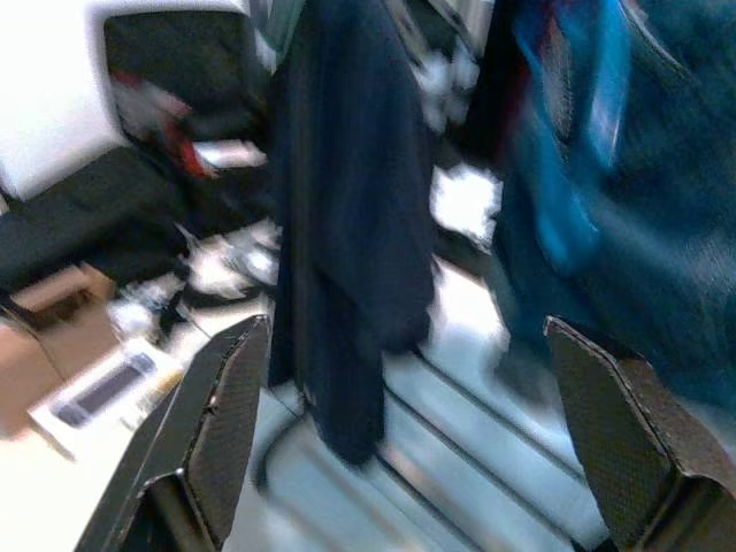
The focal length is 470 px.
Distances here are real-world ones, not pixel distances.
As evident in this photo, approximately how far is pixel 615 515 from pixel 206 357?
0.258ft

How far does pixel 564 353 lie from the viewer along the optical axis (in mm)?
106

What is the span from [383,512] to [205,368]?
853 millimetres

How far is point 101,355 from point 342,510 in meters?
0.598

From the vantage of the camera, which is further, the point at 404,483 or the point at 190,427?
the point at 404,483

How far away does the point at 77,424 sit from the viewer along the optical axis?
89.6 cm

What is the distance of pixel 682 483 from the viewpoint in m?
0.066

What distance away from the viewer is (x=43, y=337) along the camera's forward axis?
2.890ft

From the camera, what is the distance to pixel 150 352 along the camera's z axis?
968mm

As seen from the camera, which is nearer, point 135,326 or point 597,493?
point 597,493

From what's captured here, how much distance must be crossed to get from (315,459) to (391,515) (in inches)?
6.71

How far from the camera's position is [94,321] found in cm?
95.5

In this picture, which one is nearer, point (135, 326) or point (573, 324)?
point (573, 324)

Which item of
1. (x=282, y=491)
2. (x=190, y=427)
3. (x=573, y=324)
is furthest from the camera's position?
(x=282, y=491)

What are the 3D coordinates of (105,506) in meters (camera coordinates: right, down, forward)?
(-0.036, 0.033, 0.064)

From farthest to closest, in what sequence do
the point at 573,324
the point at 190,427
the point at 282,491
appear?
the point at 282,491 > the point at 573,324 > the point at 190,427

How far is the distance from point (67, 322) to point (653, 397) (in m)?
1.049

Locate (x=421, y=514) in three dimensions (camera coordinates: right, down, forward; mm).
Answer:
(94, 433, 827)

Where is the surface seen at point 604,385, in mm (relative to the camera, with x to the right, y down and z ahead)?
(43, 21, 86)

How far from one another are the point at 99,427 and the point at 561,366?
101.4 cm

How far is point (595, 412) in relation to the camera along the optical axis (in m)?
0.089

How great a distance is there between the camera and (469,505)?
0.838m

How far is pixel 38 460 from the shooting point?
852mm
